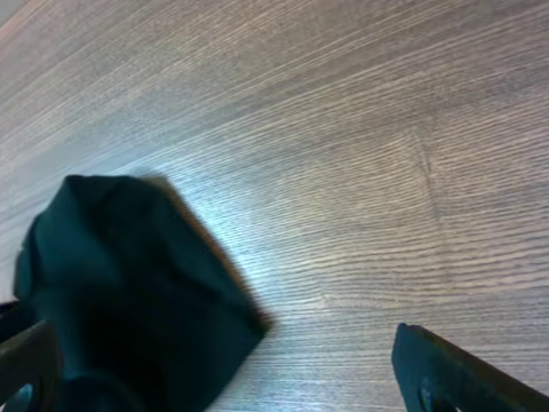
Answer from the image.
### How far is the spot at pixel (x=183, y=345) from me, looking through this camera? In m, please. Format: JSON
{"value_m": 0.283}

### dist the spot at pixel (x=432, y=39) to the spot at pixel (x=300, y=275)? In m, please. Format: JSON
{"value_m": 0.166}

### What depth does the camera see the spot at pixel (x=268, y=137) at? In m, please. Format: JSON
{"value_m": 0.267}

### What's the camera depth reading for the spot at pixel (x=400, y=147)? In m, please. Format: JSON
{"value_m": 0.233}

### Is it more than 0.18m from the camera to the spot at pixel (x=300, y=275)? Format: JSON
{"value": true}

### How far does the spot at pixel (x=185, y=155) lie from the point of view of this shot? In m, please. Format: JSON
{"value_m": 0.295}

